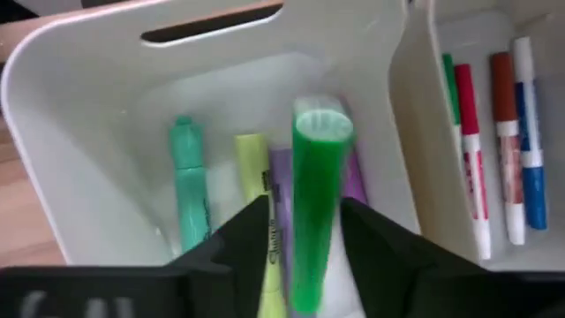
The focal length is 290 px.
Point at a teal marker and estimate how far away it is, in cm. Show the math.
Location: (185, 133)
Edge pixels: (176, 184), (205, 182)
Size in the image = √((205 - 176)² + (184 - 182)²) = 29 px
Physical size ≈ 1.5 cm
Depth = focal length × physical size / size in the image = 290 × 1.5 / 29 = 15.0 cm
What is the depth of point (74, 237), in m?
0.098
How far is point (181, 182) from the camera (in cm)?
15.4
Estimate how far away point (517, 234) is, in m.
0.206
